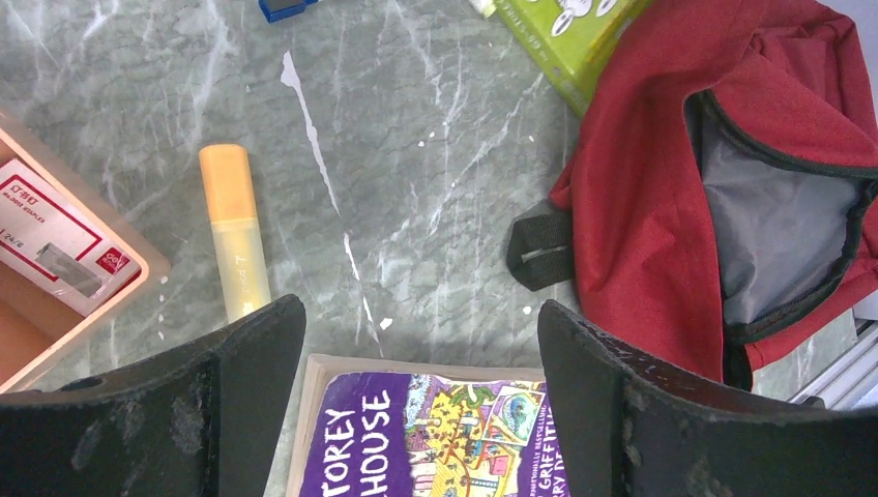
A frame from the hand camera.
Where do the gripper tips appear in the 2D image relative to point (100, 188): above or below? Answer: below
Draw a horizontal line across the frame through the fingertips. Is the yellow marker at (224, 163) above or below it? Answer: above
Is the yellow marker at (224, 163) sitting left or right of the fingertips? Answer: left
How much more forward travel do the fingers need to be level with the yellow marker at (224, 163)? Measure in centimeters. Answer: 10.2 cm
